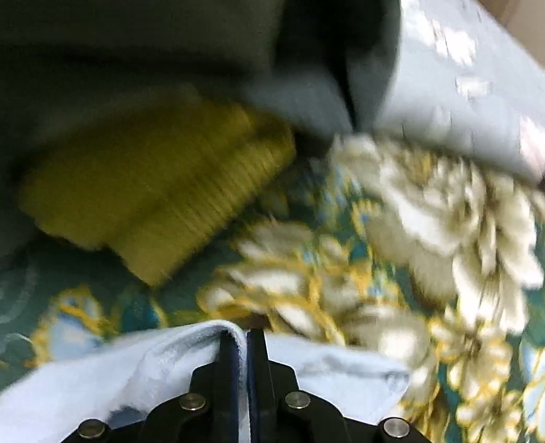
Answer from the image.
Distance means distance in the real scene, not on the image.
* **spatial distance the point at x=454, y=385 to the point at x=393, y=269:** 111 mm.
* **the point at x=46, y=422 depth:** 119 mm.
* **depth at the point at x=373, y=95:** 162 mm.
* **nearer item, the point at x=393, y=269 vs the point at x=211, y=401:** The point at x=211, y=401.
* **depth reading for the point at x=454, y=385:** 201 mm.
